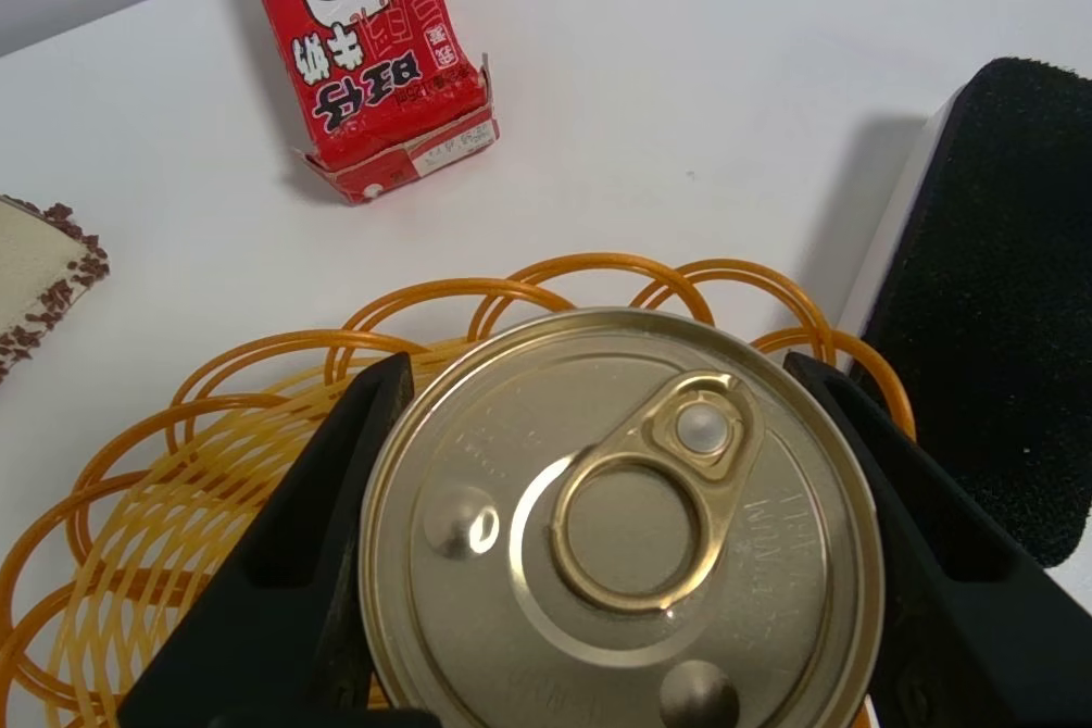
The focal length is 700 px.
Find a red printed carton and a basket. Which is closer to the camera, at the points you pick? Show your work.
Red printed carton: pixel (380, 92), depth ≈ 19.3 cm
Basket: pixel (170, 478), depth ≈ 15.4 cm
Compare the depths: 15.4 < 19.3
Closer: basket
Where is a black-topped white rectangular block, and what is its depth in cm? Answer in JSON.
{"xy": [1023, 293], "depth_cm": 16.8}
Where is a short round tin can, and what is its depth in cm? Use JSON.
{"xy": [618, 532], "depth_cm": 8.5}
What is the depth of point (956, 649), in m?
0.071
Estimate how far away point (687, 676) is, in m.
0.079
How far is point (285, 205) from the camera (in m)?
0.218
